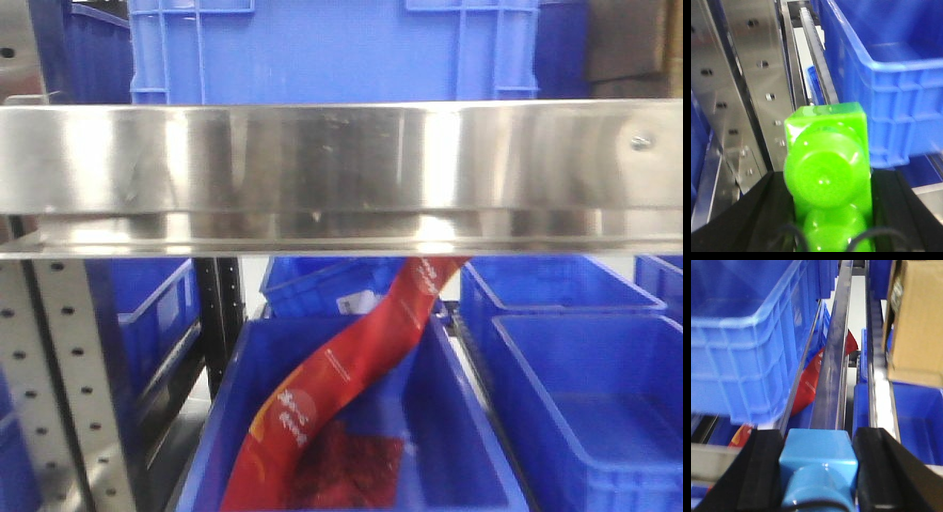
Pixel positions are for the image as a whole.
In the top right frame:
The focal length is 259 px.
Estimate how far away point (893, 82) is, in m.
0.300
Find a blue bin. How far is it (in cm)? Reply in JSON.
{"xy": [919, 84], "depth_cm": 30.4}
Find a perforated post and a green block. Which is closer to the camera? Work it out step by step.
Perforated post: at (746, 68), depth ≈ 30.1 cm
Green block: at (824, 167), depth ≈ 8.2 cm
Compare the depths: 8.2 < 30.1
Closer to the camera: green block
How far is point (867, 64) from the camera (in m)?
0.292
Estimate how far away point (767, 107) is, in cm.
34.5
